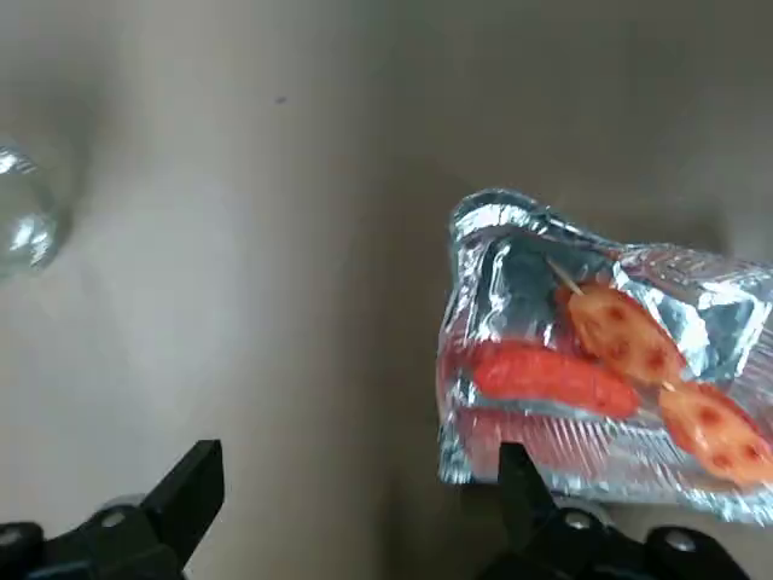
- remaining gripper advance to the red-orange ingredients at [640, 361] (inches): 3.4
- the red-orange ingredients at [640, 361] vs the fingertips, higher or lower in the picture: higher
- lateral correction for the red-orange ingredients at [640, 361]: right
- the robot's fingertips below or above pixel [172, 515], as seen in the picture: above
